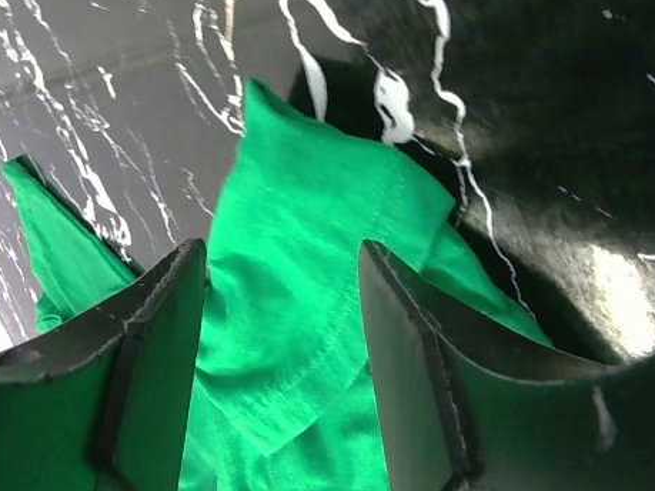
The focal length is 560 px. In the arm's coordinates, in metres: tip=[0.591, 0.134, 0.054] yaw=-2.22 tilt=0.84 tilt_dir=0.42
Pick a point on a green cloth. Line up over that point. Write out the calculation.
Green cloth: at (283, 437)
Going straight down, the gripper lands at: (353, 207)
Gap right in the picture ≈ -0.020 m
Gap up in the picture ≈ -0.114 m
Picture right, in the arm's axes = (cos(yaw), sin(yaw)) = (cos(-2.22), sin(-2.22)) = (-0.605, -0.797)
Picture up, in the arm's axes = (-sin(yaw), cos(yaw)) = (0.797, -0.605)
Move = gap right × picture right + gap up × picture up = -0.020 × (-0.605, -0.797) + (-0.114) × (0.797, -0.605) = (-0.079, 0.085) m
Target = tip + move = (0.591, 0.134) + (-0.079, 0.085) = (0.512, 0.219) m
Distance to move = √((-0.079)² + 0.085²) = 0.116 m
Lined up before the move (within 0.02 m)? 0.116 ≥ 0.02, so no
